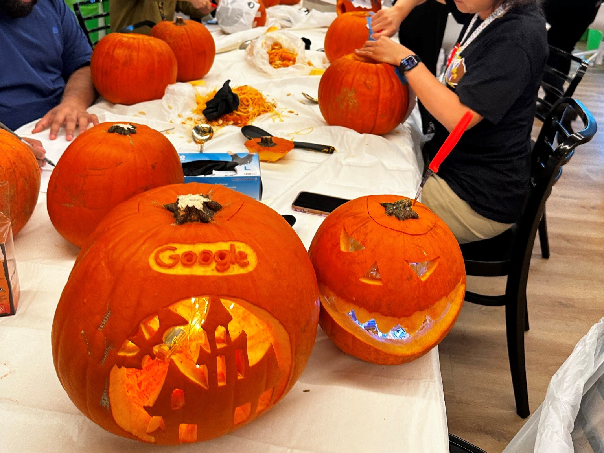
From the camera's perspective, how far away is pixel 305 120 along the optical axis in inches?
68.8

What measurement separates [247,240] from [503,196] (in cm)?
107

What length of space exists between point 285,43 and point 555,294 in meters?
1.78

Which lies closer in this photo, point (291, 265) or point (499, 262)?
point (291, 265)

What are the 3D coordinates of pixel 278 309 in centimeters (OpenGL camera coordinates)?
(-3, -10, -58)

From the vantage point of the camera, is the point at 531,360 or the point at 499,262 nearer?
the point at 499,262

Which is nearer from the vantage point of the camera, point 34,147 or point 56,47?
point 34,147

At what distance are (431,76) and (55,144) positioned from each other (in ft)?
3.88

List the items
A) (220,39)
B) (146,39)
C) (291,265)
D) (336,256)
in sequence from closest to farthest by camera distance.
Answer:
(291,265), (336,256), (146,39), (220,39)

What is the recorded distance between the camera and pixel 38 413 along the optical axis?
618 millimetres

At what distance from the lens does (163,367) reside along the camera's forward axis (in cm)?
54

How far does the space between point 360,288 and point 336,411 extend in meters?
0.18

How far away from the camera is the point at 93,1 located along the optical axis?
8.65ft

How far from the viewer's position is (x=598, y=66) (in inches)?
238

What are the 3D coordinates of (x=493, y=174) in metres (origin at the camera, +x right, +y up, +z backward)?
(0.58, 0.16, -1.40)

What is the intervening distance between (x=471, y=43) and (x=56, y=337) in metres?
1.33

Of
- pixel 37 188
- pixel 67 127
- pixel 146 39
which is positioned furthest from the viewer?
pixel 146 39

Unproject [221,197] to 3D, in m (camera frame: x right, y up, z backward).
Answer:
(-0.12, 0.04, -0.67)

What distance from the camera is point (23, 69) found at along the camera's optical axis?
170cm

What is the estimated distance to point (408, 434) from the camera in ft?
2.09

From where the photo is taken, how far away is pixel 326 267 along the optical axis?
73cm

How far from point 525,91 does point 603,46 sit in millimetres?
6011

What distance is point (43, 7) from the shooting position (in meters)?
1.79
